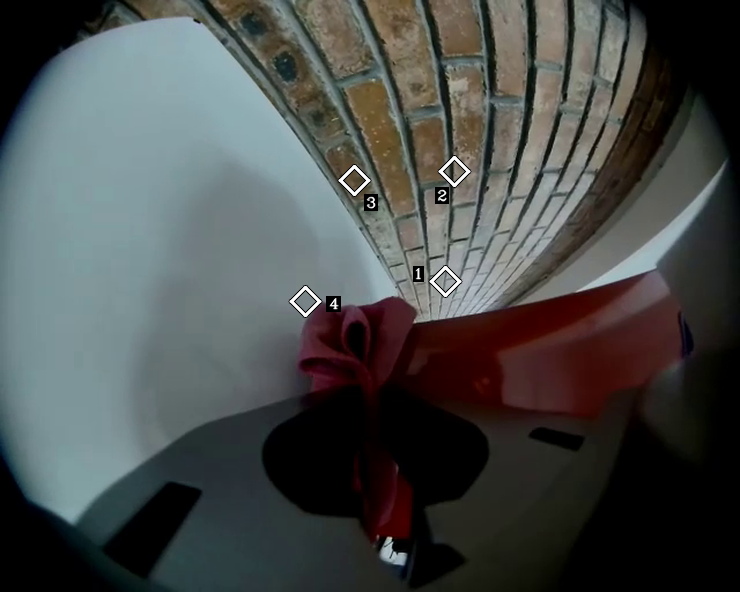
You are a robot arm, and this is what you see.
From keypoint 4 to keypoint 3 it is 20.5cm.
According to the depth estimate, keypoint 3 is 24.4cm from the camera.
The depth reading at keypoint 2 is 22.6cm.
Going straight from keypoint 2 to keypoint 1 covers 46.5cm.
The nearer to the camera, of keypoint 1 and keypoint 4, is keypoint 4.
